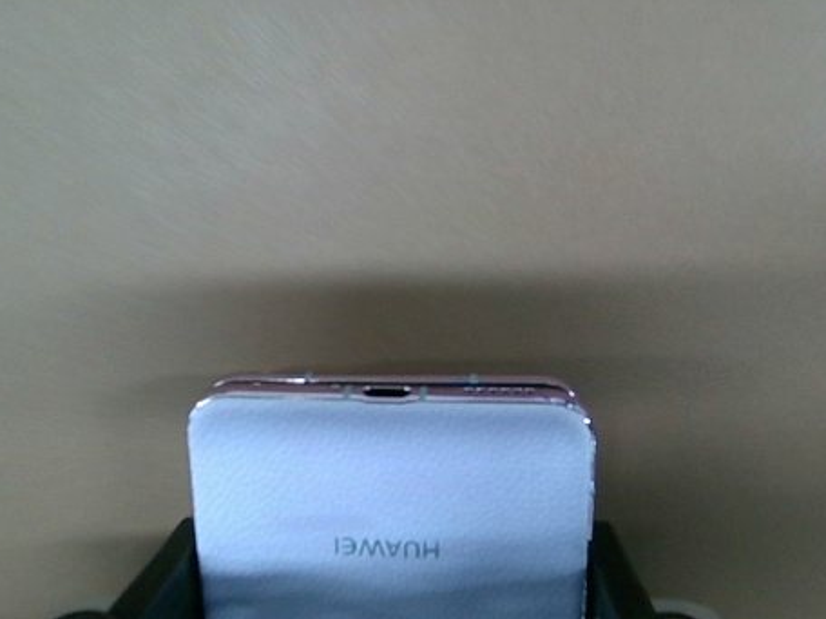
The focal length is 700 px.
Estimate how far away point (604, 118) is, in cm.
16.2
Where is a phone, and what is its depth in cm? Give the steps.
Pixel: (392, 523)
Opposite edges: (196, 540), (587, 540)
Size in the image = 587 − 196 = 391 px
Physical size ≈ 7.3 cm
Distance = focal length × physical size / size in the image = 700 × 7.3 / 391 = 13.1 cm
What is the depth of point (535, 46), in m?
0.16
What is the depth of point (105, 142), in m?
0.15
